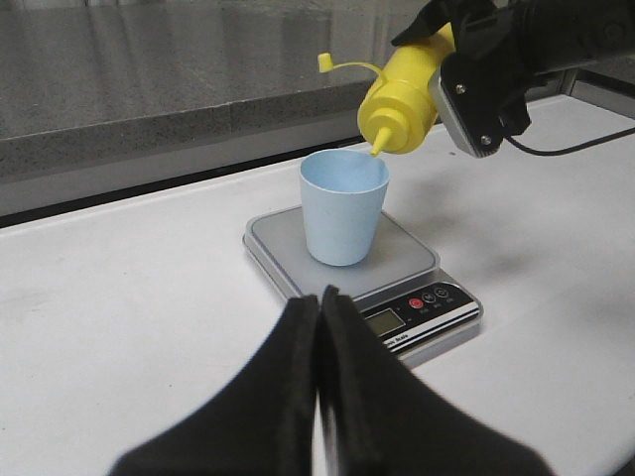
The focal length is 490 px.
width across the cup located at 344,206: 6.6 cm.
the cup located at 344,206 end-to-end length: 10.3 cm.
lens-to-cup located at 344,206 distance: 37.6 cm.
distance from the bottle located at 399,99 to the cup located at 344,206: 9.4 cm.
